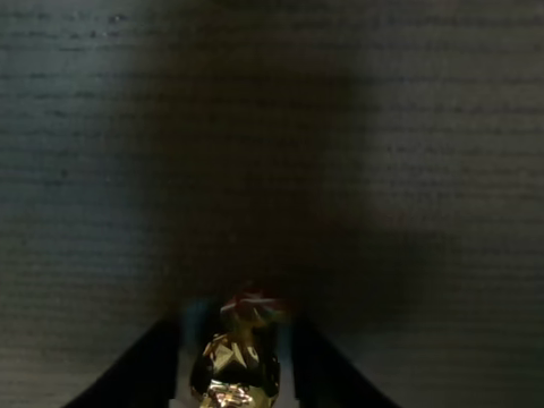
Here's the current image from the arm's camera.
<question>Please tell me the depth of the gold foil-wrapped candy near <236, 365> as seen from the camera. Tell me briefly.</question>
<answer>Approximately 81 millimeters.</answer>
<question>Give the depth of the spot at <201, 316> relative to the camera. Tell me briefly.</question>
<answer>Around 94 millimeters.</answer>
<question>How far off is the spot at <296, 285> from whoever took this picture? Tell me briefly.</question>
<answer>Around 96 millimeters.</answer>
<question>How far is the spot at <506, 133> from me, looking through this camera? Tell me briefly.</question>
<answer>85 millimeters.</answer>
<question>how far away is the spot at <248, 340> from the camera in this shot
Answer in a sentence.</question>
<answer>It's about 84 millimeters away.</answer>
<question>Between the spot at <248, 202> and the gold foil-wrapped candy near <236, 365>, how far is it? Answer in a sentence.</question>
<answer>I get 36 millimeters.</answer>
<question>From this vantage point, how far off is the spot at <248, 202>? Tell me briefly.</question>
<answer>Around 86 millimeters.</answer>
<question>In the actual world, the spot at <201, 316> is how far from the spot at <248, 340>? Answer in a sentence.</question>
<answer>The distance is about 17 millimeters.</answer>
